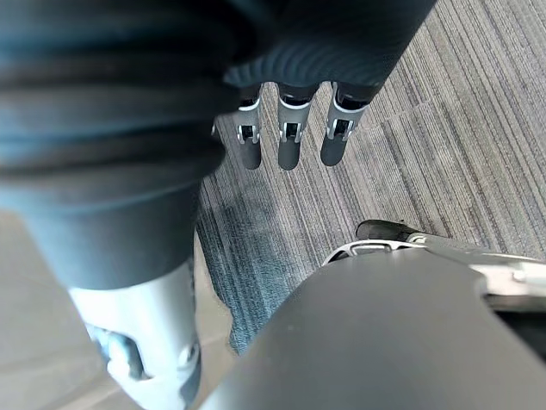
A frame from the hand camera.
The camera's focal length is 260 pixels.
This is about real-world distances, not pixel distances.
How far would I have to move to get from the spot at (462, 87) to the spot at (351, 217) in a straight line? It comes to 0.347 m.
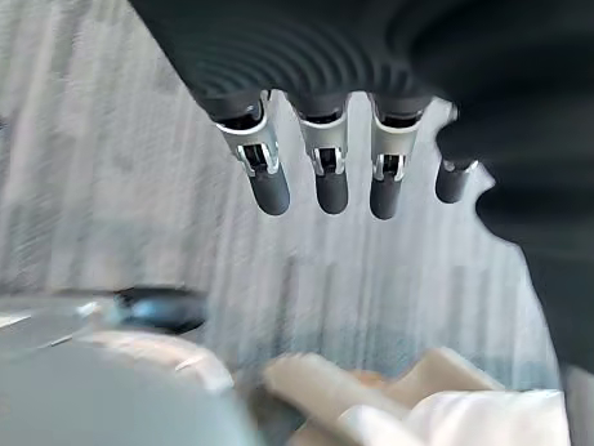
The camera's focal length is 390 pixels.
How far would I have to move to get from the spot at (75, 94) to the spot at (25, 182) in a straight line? It comes to 0.151 m.
